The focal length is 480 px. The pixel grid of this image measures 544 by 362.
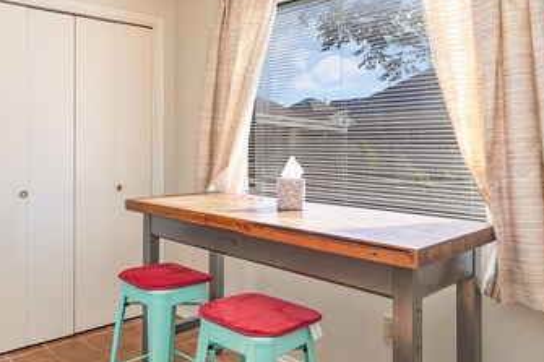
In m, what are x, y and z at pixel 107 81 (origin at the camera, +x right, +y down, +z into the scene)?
(-1.14, -0.69, 3.13)

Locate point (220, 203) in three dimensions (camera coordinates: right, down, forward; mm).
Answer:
(-263, 107, 2324)

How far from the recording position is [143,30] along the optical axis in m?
3.32

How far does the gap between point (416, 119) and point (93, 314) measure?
236cm

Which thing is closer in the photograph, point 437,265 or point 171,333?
point 437,265

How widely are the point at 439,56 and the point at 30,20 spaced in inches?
89.5

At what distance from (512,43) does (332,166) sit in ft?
3.51

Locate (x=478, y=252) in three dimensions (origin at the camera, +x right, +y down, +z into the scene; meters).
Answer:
(0.73, 0.25, 1.97)

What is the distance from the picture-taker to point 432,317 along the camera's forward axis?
2.31 meters

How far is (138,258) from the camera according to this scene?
11.2 ft

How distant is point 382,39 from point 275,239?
1.27 meters

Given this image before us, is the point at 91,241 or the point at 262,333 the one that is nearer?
the point at 262,333

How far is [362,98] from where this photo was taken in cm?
255

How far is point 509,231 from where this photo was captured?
1926 millimetres

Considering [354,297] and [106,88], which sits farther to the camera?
[106,88]

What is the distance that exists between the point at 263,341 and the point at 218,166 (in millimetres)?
1539

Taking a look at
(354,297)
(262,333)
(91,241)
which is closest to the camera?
(262,333)

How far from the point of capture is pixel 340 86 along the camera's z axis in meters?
2.65

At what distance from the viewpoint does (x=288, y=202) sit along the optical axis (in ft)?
7.01

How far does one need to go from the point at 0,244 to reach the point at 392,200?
220 cm

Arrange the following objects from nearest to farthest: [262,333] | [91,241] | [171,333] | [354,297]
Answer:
1. [262,333]
2. [171,333]
3. [354,297]
4. [91,241]

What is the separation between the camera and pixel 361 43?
8.37 feet

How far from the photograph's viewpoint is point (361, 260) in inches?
64.4
